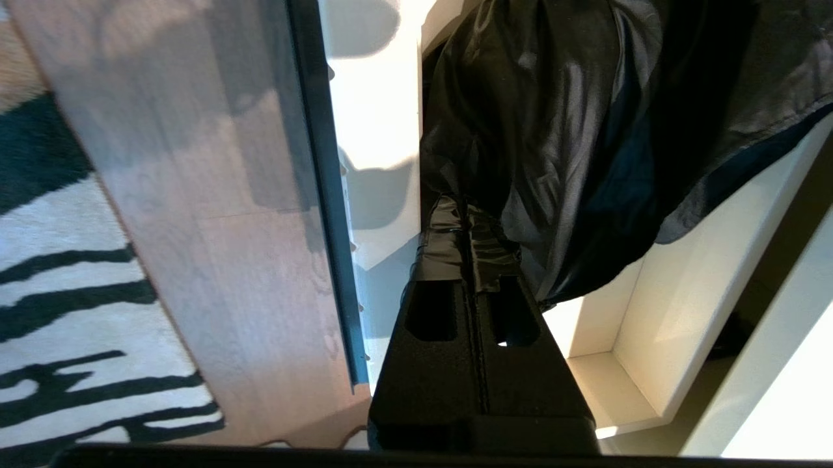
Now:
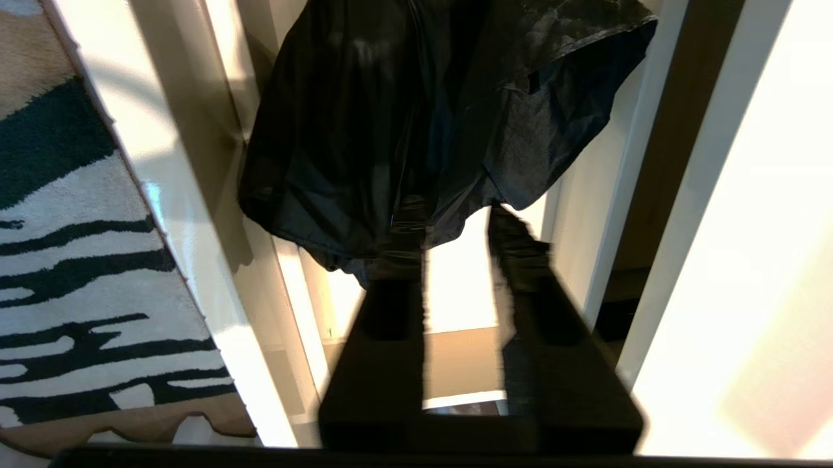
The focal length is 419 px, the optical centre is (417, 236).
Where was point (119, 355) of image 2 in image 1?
[90, 397]
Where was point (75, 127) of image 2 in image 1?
[45, 148]
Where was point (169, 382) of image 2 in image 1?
[147, 423]
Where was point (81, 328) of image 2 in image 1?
[46, 370]
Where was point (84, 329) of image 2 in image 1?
[49, 371]
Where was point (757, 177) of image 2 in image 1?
out of view
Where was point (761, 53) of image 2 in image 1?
out of view
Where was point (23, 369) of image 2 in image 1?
out of view
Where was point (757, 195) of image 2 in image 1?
out of view
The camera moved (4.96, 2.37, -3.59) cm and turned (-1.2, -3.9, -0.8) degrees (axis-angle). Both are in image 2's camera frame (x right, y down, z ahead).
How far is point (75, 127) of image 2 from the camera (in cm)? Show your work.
Match in image 1: (45, 148)
Lens distortion: small
Without the rotation = (45, 148) rotated by (1.2, 3.9, 0.8) degrees = (93, 139)
Shift in x = 93 - 75 = 18 px
Pixels from centre = 93 - 417 = -324 px
Depth = (focal length * move right - pixels from centre * move ahead) / shift = (419 * 4.96 - (-324) * (-3.59)) / 18 = (2078.24 - 1163.16) / 18 = 915.08 / 18 = 50.8 cm
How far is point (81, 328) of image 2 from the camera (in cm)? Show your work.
Match in image 1: (46, 370)
Lens distortion: small
Without the rotation = (46, 370) rotated by (1.2, 3.9, 0.8) degrees = (94, 349)
Shift in y = 349 - 328 = 21 px
Pixels from centre = 349 - 236 = 113 px
Depth = (focal length * move down - pixels from centre * move ahead) / shift = (419 * 2.37 - 113 * (-3.59)) / 21 = (993.03 - (-405.67)) / 21 = 1398.7 / 21 = 66.6 cm
